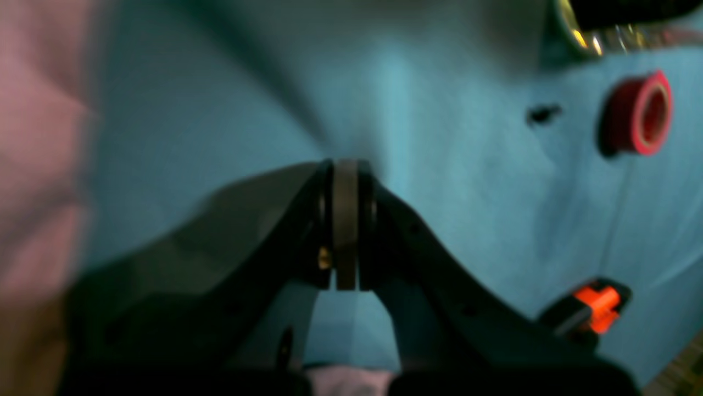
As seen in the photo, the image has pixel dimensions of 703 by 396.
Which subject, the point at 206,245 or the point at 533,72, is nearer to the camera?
the point at 206,245

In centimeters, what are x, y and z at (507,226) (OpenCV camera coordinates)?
(8.3, 1.5, 16.2)

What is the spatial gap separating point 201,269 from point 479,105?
12.7cm

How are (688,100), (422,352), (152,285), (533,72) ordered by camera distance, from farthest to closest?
(688,100), (533,72), (152,285), (422,352)

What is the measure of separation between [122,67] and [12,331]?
7.9cm

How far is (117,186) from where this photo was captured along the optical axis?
0.083 m

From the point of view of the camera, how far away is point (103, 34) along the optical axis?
7.3 centimetres

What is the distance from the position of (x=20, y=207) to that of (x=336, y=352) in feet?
0.387

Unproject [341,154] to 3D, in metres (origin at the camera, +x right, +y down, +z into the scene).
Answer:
(-0.004, -0.016, 0.109)

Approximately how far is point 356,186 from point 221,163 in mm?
43

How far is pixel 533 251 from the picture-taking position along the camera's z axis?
0.180m

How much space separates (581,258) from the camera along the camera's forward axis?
210mm

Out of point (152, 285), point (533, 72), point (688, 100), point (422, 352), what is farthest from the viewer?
point (688, 100)

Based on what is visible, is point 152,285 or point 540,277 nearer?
point 152,285

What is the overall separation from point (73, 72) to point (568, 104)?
0.202m

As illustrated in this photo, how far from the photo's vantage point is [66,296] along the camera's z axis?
0.085 meters

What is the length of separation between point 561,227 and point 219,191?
0.195m

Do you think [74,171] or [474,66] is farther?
[474,66]

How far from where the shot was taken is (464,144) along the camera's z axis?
13.4 cm

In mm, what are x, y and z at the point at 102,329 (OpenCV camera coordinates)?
(-76, 40, 91)

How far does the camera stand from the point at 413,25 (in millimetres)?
109

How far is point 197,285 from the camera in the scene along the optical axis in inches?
3.92

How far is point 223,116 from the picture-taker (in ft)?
0.295
